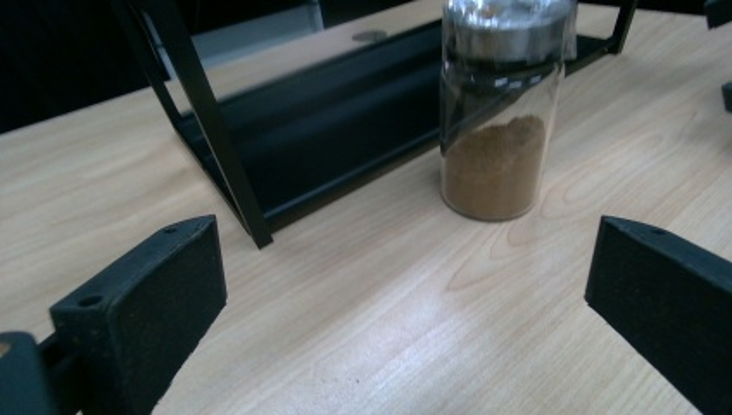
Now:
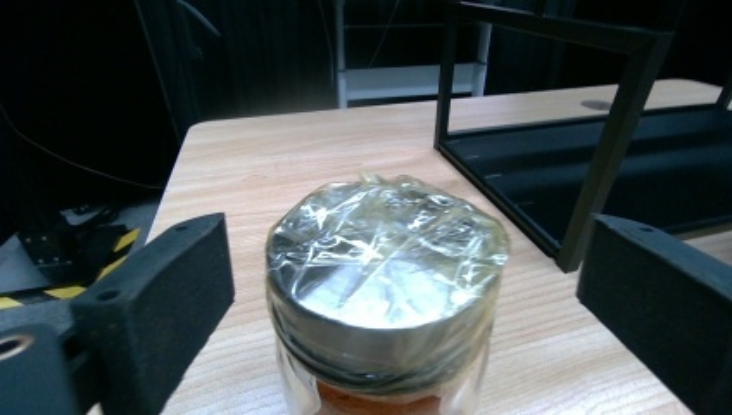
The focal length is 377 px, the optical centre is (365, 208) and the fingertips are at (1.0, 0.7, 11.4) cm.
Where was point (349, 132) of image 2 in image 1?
[83, 138]
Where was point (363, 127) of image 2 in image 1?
[105, 126]
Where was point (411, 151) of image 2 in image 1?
[149, 144]
